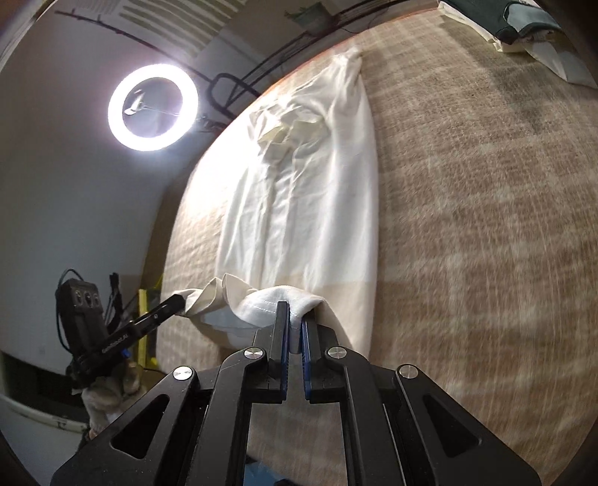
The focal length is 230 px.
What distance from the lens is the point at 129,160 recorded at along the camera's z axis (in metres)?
1.885

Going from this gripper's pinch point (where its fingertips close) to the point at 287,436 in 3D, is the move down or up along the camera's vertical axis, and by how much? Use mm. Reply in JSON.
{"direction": "down", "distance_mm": 129}

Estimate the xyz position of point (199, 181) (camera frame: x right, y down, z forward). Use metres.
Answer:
(-0.243, -0.170, 0.529)

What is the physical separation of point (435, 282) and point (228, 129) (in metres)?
0.558

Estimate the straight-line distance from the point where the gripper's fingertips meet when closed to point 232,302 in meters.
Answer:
0.052

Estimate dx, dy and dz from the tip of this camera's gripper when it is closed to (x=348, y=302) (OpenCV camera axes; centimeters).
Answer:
(3.5, 0.1, 2.2)

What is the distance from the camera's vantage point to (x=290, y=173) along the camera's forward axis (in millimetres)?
246

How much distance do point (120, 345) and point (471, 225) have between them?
31.6cm

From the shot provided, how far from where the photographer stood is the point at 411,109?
16.7 centimetres

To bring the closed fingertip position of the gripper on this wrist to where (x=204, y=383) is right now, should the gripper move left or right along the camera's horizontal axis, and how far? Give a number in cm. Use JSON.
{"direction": "left", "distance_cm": 3.2}

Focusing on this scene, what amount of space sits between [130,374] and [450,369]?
30.3 centimetres

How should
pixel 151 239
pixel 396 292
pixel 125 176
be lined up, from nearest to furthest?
pixel 396 292 < pixel 125 176 < pixel 151 239

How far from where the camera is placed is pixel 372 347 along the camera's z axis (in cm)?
13.8

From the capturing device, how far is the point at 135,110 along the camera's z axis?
1.298 ft

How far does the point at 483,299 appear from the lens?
0.099 meters

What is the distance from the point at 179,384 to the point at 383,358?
124mm

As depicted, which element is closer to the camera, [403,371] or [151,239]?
[403,371]

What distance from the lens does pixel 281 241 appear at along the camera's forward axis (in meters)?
0.223

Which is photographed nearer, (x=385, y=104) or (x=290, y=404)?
(x=290, y=404)

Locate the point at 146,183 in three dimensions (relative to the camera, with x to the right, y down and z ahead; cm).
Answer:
(-167.1, -72.6, 210.7)

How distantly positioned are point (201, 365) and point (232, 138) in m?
0.446

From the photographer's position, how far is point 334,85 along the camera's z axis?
0.248 meters

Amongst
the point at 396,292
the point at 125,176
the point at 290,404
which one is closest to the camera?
the point at 396,292

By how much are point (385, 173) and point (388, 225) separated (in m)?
0.047

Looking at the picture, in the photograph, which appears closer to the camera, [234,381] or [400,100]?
[234,381]

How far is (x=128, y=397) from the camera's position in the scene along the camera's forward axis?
16.8 centimetres

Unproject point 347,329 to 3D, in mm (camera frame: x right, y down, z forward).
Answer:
(34, 54, 144)
